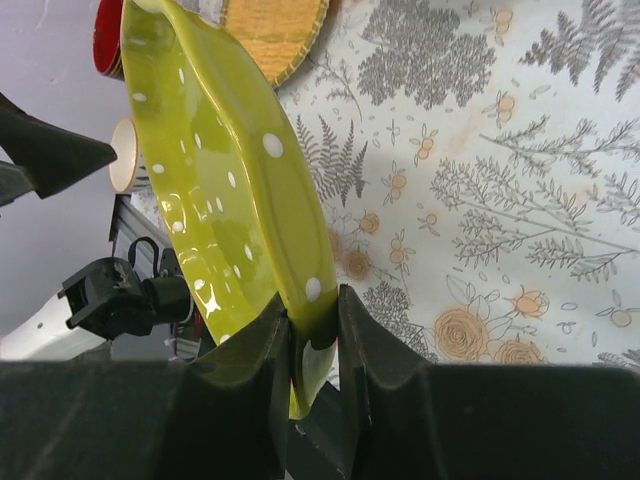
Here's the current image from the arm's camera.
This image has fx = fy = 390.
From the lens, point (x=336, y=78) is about 0.37 m away.
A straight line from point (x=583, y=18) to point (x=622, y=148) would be 0.08 m long.
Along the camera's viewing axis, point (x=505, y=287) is 0.26 m out.
